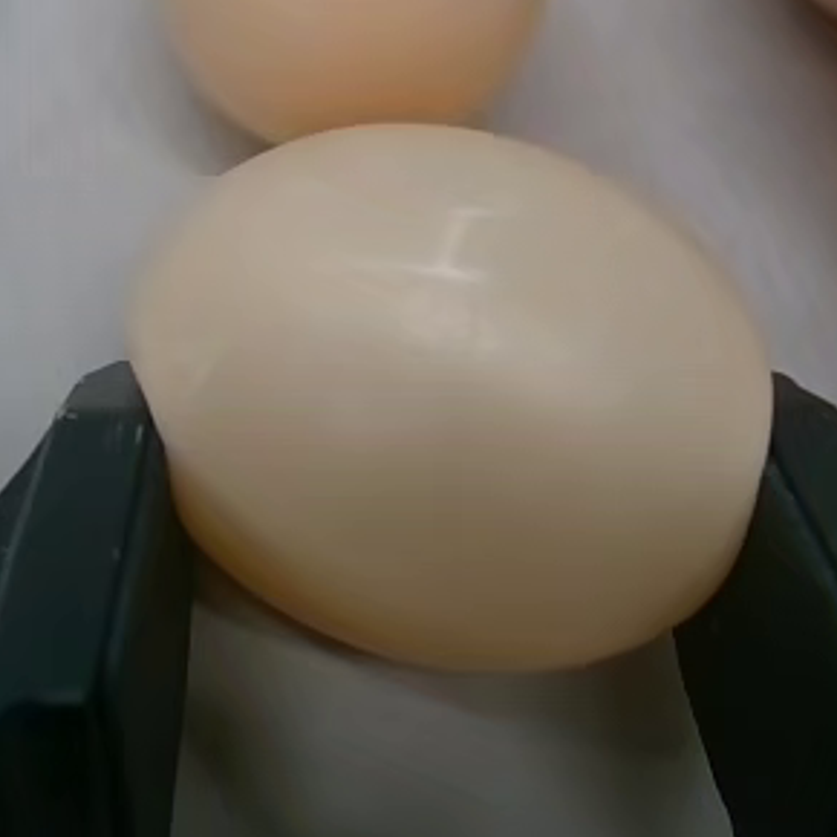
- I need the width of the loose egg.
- 4.6cm
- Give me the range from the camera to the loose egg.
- 7.3cm
